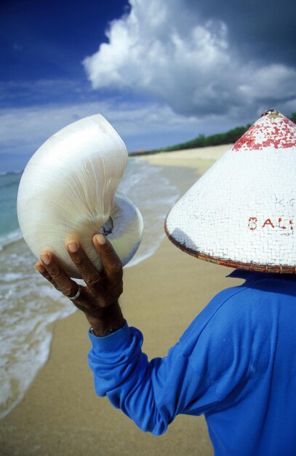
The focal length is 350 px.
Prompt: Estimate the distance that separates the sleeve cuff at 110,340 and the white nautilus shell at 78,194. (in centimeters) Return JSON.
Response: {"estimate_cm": 21.0}

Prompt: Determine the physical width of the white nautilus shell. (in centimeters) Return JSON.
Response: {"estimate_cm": 15.8}

